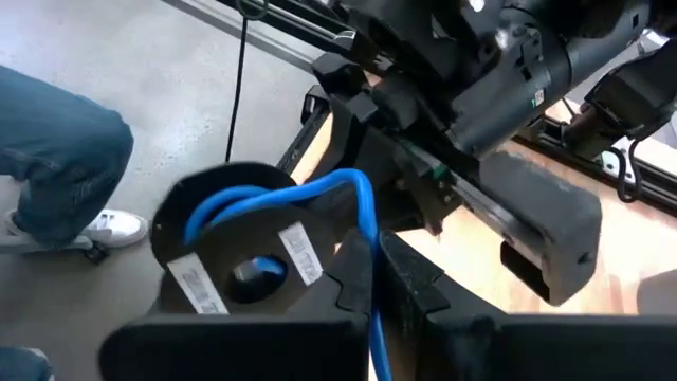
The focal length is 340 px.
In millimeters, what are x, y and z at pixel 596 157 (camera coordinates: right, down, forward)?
(389, -48, 509)

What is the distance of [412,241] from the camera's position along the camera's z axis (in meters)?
0.386

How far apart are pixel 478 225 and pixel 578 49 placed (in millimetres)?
295

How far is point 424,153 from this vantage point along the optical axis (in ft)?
0.481

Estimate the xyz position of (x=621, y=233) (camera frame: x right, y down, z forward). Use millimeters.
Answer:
(399, 62, 475)

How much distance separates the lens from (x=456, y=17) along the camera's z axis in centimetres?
11.9

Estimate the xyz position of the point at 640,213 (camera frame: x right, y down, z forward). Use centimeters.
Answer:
(45.3, 3.6, 50.6)

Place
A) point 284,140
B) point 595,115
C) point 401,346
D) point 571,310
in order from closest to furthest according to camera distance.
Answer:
point 401,346 < point 571,310 < point 595,115 < point 284,140

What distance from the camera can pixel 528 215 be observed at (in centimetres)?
10.3

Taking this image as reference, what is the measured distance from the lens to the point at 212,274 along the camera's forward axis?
0.118 m

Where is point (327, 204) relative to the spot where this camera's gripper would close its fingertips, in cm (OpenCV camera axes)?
(-1.5, -1.1, 4.8)

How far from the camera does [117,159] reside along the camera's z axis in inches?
24.52

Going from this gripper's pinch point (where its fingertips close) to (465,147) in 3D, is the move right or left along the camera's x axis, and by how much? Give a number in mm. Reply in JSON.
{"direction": "right", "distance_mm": 45}

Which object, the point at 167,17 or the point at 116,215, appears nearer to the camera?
the point at 116,215

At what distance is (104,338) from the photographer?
87.8cm

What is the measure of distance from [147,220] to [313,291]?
3.924 feet

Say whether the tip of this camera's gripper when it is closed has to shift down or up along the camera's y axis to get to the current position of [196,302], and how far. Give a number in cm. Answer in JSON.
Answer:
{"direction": "down", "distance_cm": 2.1}

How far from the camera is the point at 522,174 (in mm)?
108

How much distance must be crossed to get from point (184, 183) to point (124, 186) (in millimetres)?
1205

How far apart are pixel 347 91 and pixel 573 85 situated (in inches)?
4.60

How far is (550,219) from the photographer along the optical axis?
0.098 metres

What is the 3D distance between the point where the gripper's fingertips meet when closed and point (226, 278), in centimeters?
5.3

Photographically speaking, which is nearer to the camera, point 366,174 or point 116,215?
point 366,174

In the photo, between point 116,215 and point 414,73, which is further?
point 116,215

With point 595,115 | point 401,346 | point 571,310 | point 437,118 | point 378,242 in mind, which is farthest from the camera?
point 595,115

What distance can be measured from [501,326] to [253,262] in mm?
104

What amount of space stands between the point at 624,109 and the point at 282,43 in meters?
1.609
